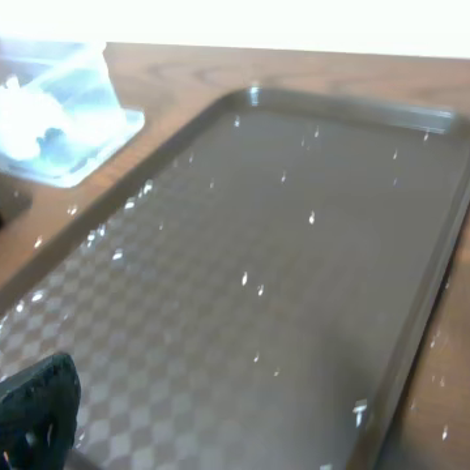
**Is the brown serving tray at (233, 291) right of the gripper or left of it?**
Should be left.

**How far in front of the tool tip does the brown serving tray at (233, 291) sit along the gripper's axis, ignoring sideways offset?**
0.191 metres along the approach axis.

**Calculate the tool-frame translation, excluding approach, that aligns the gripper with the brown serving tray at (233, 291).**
Move 0.035 metres left and 0.096 metres down.

